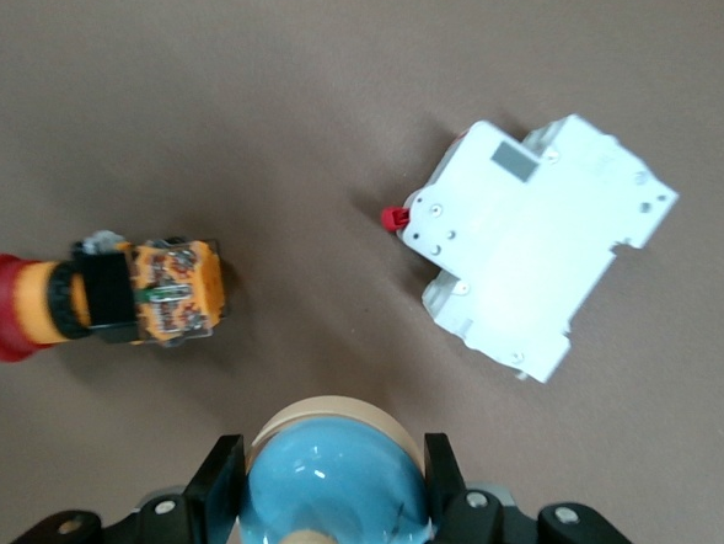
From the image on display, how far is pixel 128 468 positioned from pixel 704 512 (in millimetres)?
244

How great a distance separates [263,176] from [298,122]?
0.079 feet

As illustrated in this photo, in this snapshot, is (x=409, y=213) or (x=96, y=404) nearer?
(x=409, y=213)

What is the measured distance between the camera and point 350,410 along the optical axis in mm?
153

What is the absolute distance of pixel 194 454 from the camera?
0.643 feet

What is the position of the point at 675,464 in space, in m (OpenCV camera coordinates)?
(0.131, 0.080, 0.194)

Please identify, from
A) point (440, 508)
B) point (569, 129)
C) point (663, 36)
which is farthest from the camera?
point (663, 36)

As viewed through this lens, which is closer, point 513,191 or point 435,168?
point 513,191

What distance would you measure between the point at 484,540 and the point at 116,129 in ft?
0.59

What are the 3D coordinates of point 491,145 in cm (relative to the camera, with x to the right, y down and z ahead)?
(3.9, -3.8, 14.6)

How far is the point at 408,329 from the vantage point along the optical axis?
188 millimetres

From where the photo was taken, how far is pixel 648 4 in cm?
17.3

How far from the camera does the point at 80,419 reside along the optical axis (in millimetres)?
195

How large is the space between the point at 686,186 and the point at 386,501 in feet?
0.53

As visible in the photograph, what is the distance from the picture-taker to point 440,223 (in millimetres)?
149

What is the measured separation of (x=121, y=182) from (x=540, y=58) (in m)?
0.16

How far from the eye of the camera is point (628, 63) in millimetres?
175

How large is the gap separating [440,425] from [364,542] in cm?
7.5

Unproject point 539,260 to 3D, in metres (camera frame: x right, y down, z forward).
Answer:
(0.056, -0.004, 0.150)

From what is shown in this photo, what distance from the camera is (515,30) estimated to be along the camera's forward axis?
17.4cm

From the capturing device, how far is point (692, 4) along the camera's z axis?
17.3cm

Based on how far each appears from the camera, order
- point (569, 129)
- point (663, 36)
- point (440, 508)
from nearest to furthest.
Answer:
point (440, 508), point (569, 129), point (663, 36)

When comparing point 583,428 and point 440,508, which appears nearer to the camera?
point 440,508
